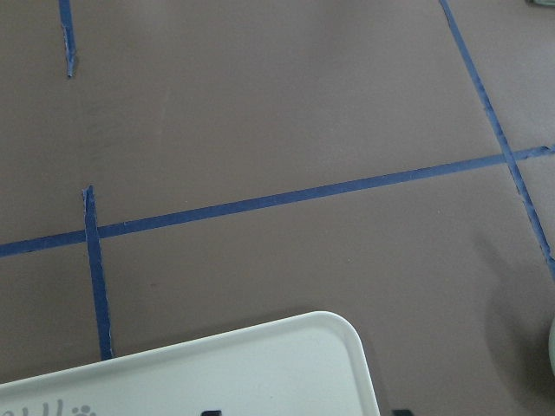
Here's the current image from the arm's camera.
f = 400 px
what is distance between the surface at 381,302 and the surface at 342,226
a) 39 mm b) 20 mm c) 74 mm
c
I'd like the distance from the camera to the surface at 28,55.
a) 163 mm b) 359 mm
b
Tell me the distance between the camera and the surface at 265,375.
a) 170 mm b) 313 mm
b
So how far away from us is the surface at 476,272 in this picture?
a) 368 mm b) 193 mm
a
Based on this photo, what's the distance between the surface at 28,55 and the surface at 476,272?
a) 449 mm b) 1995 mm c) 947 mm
a
